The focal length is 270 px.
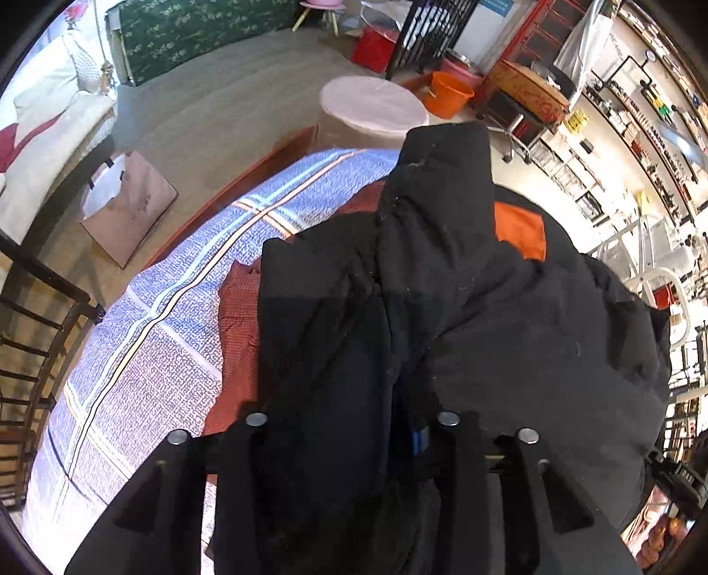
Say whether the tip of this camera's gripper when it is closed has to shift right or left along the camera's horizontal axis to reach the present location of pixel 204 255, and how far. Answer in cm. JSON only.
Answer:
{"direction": "left", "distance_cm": 13.2}

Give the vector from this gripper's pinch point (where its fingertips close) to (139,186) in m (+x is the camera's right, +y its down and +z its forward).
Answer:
(-0.655, -0.369, 0.457)

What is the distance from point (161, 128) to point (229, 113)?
36.7 centimetres

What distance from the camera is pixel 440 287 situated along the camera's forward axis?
128 mm

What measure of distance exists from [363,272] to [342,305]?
2.0 cm

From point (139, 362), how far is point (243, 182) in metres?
0.87

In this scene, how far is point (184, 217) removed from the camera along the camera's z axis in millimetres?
779

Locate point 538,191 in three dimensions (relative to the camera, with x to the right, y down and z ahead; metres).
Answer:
(1.330, -0.744, 1.494)

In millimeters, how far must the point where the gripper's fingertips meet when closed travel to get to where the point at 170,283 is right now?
180

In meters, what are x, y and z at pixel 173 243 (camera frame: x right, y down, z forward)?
(-0.583, -0.170, 0.728)

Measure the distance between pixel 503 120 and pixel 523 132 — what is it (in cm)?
19.7

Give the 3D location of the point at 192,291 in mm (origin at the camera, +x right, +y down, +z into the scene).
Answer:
(-137, -4, 202)

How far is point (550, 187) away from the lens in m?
1.57

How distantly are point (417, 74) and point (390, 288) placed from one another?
2121 mm

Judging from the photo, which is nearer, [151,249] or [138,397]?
[138,397]

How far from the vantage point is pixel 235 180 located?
86.0 centimetres

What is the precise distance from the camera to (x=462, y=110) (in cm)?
162.5

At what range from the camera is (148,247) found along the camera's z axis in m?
0.71

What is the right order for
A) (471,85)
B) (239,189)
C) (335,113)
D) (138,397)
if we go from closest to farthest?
(138,397) → (335,113) → (239,189) → (471,85)

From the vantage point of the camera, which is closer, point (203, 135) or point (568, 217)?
point (203, 135)

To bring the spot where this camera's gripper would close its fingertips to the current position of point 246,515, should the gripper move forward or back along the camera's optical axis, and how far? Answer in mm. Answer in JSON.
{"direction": "back", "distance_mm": 90}

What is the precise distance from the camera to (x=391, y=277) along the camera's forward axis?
12.5 cm

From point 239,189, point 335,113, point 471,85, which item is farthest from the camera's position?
point 471,85

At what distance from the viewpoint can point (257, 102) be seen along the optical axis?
104.6cm

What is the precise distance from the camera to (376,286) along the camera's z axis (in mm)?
126

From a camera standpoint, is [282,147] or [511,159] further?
[511,159]

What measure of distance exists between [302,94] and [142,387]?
58.75 inches
